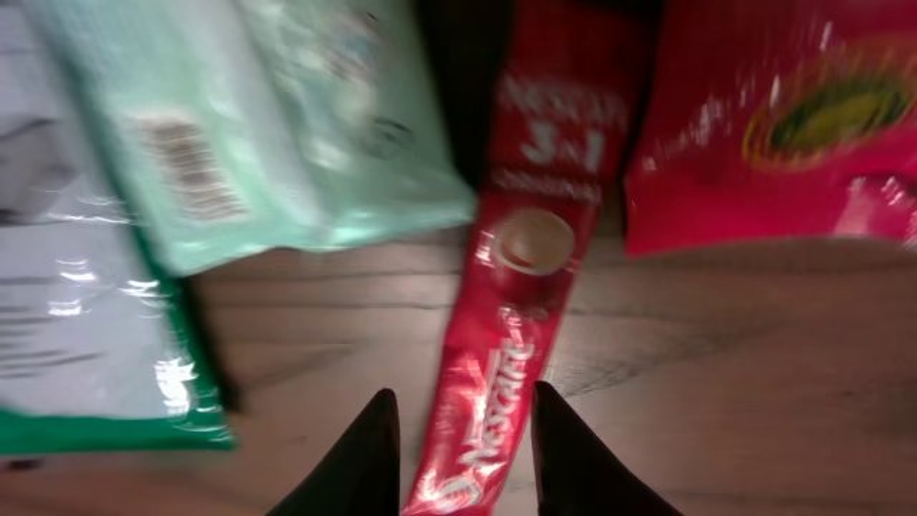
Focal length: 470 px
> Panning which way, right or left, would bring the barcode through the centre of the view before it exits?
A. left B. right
A. left
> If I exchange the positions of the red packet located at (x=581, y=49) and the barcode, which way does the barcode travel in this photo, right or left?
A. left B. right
B. right
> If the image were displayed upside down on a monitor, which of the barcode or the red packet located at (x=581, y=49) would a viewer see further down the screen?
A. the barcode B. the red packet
B. the red packet
